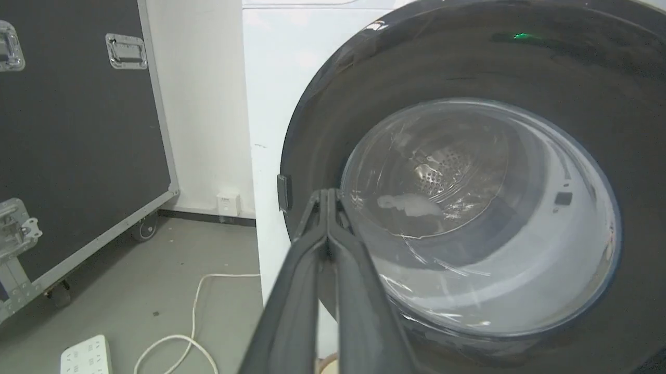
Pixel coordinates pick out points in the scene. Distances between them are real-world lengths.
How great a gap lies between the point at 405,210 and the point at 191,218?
1114mm

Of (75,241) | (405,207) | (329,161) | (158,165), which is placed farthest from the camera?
(158,165)

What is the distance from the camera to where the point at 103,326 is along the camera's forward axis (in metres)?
0.688

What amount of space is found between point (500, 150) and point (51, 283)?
1105mm

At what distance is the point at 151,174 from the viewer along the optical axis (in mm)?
992

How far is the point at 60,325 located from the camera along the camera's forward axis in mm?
678

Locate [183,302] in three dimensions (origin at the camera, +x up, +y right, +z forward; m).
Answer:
(-0.377, -0.463, 0.779)

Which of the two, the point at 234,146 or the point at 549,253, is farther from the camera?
the point at 234,146

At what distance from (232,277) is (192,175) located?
0.515m

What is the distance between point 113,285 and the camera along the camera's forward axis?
0.834m

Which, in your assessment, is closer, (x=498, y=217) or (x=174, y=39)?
(x=498, y=217)

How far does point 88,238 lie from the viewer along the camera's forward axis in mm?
750

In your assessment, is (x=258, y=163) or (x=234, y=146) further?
(x=234, y=146)

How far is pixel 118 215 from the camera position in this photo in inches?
33.71

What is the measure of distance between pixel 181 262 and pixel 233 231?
24.6 cm

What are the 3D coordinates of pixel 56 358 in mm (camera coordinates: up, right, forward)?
(-452, -704, 592)

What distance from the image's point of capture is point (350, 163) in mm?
412

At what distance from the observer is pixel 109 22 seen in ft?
2.411

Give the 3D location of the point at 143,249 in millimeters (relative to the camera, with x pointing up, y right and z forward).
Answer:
(-278, -769, 1014)

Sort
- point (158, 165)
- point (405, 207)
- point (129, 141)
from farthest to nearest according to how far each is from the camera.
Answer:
1. point (158, 165)
2. point (129, 141)
3. point (405, 207)

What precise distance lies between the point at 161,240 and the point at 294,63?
107.2 centimetres

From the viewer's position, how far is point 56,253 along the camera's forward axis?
0.653 metres

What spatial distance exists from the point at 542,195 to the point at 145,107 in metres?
1.196
